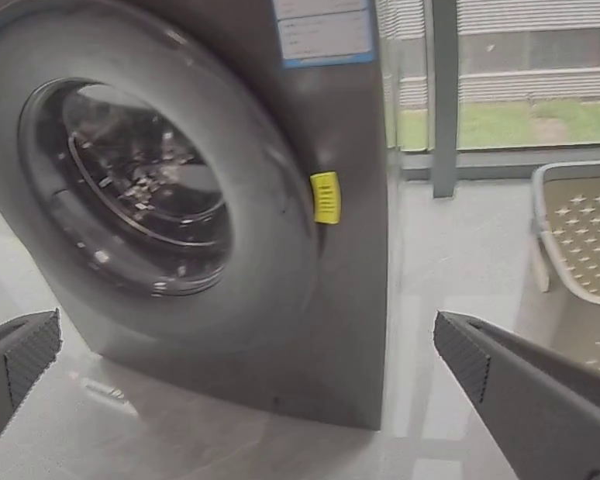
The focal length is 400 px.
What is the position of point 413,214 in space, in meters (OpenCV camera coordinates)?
(0.293, -0.058, 1.056)

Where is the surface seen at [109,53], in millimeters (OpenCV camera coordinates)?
(-164, -155, 295)

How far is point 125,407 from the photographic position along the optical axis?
727 millimetres

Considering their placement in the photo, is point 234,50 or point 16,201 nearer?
point 234,50

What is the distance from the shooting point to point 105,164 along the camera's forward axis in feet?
1.573

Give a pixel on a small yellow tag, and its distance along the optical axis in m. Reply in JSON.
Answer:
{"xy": [322, 195], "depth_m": 0.352}

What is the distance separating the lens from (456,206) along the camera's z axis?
3.432 feet

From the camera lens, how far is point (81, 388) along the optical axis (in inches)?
29.91

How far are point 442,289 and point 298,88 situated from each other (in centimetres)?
68.5

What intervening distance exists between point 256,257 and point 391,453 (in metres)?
0.425

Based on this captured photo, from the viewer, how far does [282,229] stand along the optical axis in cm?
39.5

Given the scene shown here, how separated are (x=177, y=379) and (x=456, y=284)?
1.905ft

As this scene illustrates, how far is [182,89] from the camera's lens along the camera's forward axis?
30.8cm

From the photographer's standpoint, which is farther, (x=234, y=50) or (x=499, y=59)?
(x=499, y=59)

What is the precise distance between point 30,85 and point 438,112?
0.856 meters

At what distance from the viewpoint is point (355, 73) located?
269 mm

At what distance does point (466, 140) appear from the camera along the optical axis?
1081 millimetres
